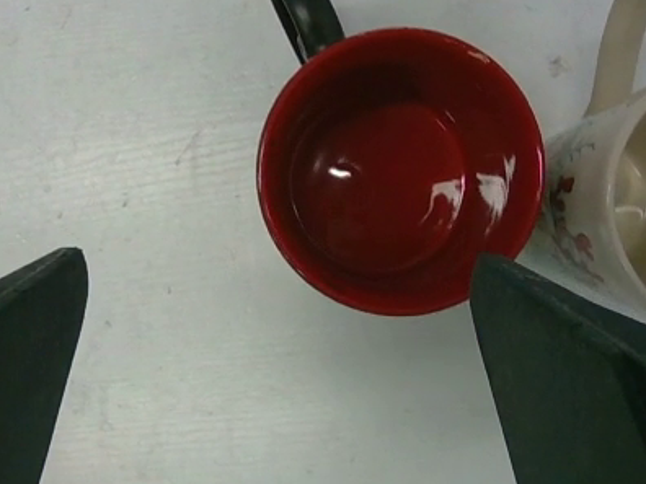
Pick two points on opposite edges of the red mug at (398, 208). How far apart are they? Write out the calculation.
Actual size ≈ 10.2 cm
Opposite edges: (395, 315), (405, 28)
Size in the image = sqrt((405 - 395)^2 + (315 - 28)^2) = 287 px
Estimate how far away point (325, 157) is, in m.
0.328
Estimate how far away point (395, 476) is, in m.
0.331
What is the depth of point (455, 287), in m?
0.235
